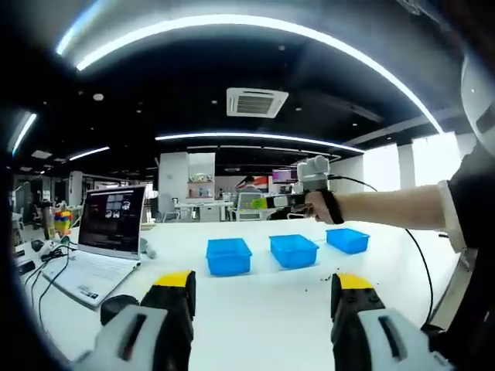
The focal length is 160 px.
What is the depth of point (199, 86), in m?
1.906
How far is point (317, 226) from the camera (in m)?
0.972
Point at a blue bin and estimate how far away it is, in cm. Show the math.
Pixel: (226, 266)
Endpoints: (206, 258), (250, 256)
Apparent span = √((250 − 206)² + (258 − 256)²) = 44 px
True span ≈ 11.3 cm
Distance = focal length × true span / apparent span = 160 × 11.3 / 44 = 41.1 cm
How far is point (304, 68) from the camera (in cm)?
154.7
